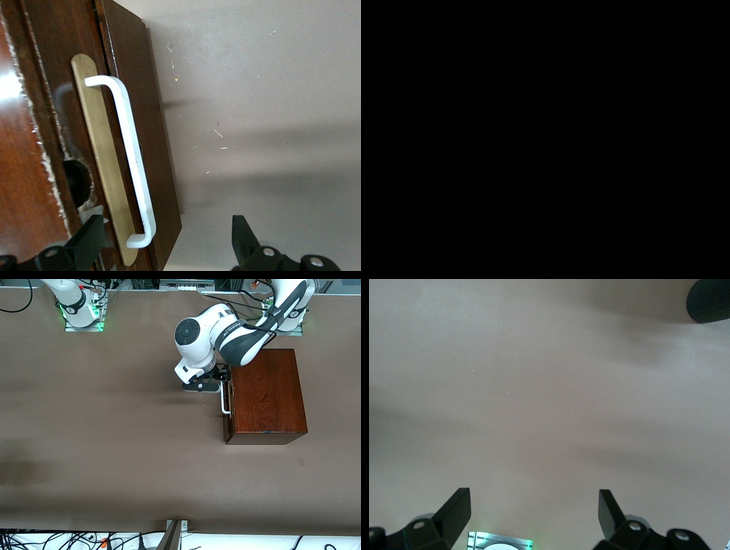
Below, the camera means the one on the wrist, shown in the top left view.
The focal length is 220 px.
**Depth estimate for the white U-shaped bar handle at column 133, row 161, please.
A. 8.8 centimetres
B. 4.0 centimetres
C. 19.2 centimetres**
C

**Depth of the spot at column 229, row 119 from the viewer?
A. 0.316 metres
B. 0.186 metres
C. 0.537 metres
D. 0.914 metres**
A

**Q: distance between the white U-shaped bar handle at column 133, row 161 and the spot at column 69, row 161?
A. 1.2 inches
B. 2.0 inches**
B

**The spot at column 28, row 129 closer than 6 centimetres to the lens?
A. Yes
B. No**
B

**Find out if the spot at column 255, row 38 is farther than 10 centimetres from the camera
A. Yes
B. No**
A

